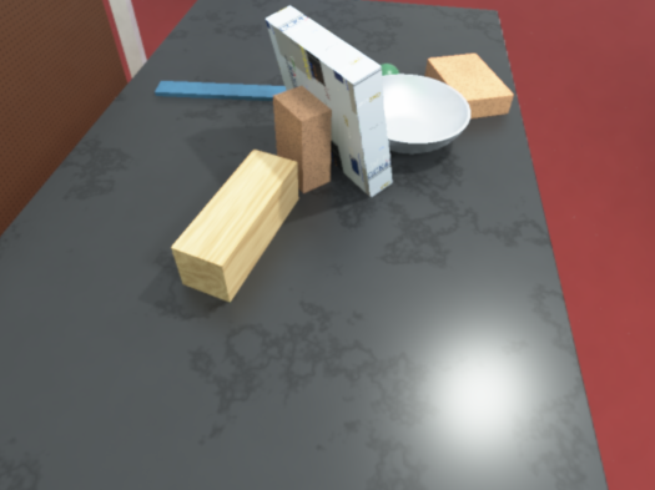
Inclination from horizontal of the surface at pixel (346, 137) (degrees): 77°
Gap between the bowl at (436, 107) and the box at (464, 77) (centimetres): 1.0 cm
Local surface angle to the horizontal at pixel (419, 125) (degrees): 2°
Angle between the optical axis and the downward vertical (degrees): 40°
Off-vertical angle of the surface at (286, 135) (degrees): 0°
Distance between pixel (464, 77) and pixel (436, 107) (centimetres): 7.6 cm
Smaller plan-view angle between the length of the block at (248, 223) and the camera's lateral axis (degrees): 67°
